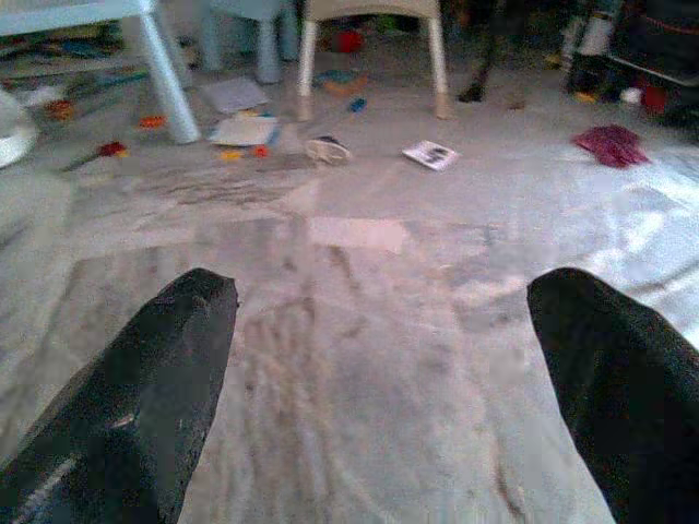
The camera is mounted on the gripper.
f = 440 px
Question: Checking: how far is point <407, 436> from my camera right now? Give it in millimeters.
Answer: 815

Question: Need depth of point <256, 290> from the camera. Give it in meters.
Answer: 1.038

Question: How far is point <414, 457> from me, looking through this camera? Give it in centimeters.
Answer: 78.9

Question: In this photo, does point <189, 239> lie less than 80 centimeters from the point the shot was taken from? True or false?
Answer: false

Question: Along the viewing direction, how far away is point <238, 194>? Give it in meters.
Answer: 1.274

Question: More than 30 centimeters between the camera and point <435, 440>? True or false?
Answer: true

